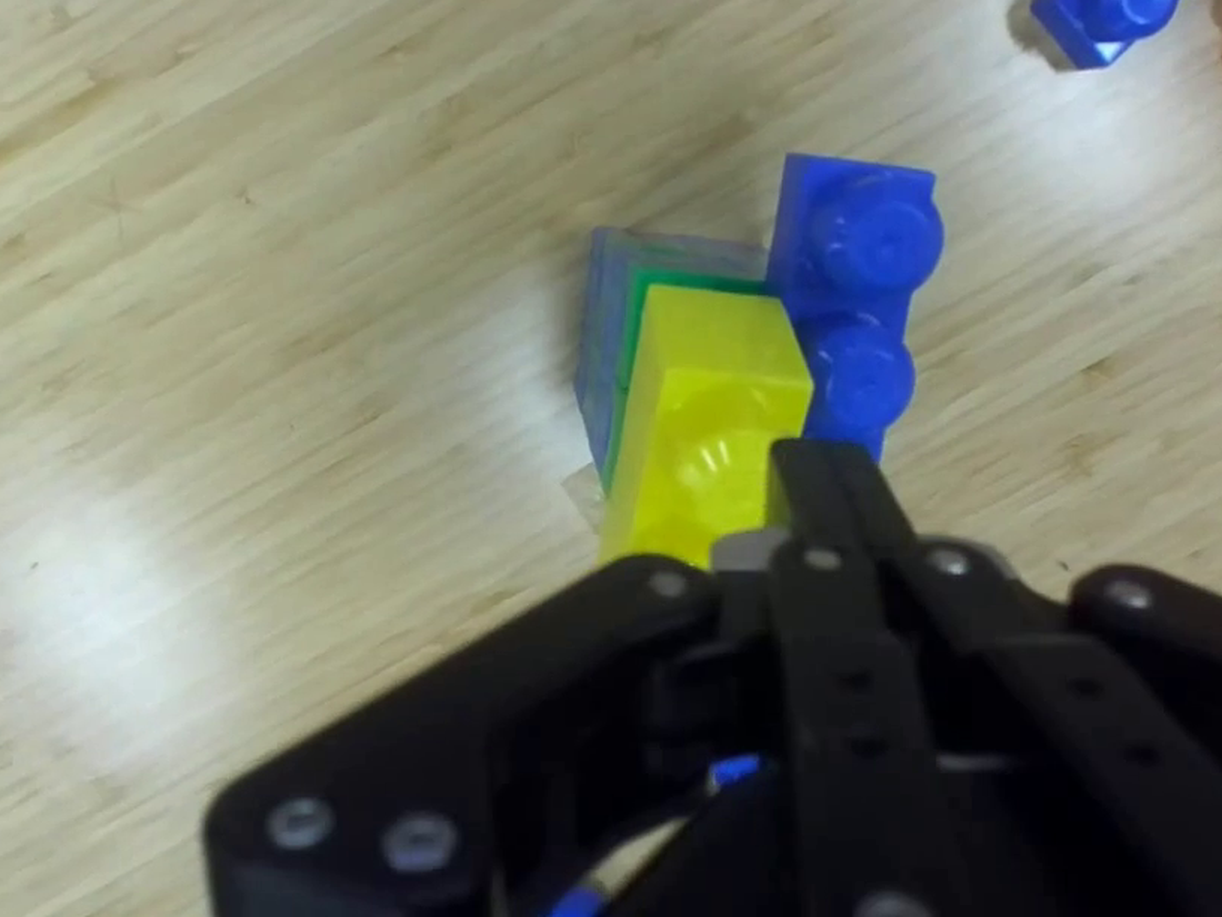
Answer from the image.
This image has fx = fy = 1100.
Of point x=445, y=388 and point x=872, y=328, point x=445, y=388 is lower.
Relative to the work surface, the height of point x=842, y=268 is 0.162 m.
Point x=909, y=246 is 0.164 m above the work surface.
